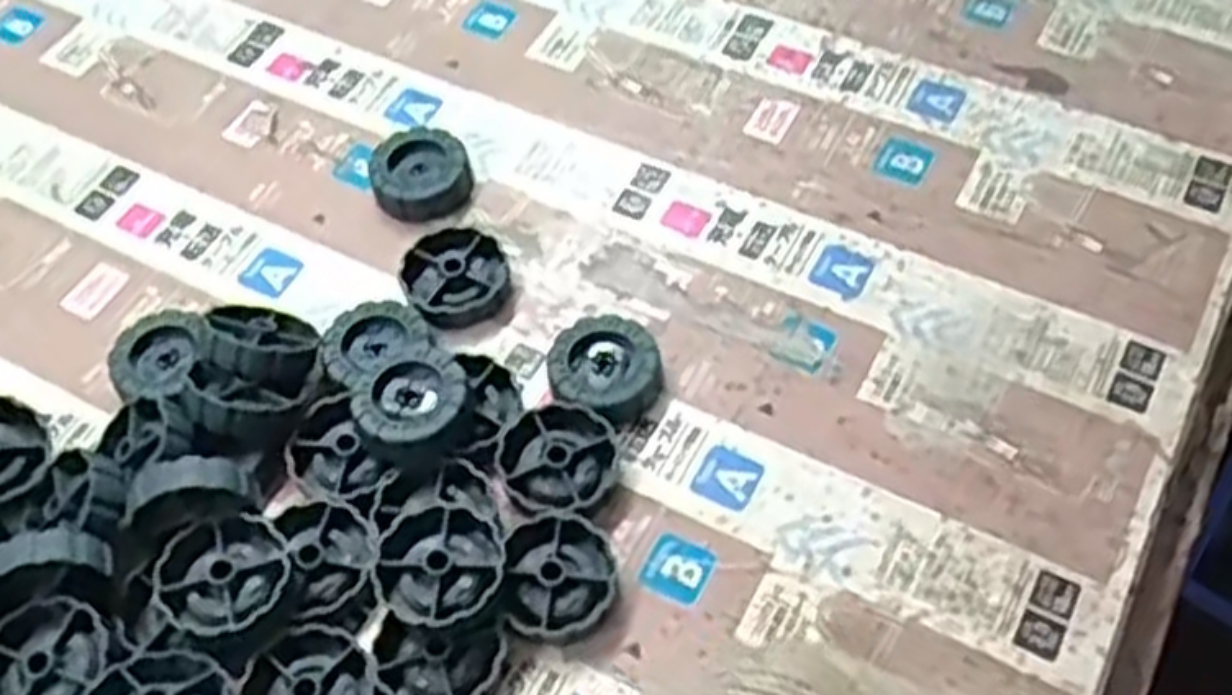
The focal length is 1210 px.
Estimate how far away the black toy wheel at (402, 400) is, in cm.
40.0
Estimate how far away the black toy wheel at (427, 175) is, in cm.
46.9
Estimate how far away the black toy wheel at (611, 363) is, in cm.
41.7
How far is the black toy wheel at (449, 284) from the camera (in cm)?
44.1
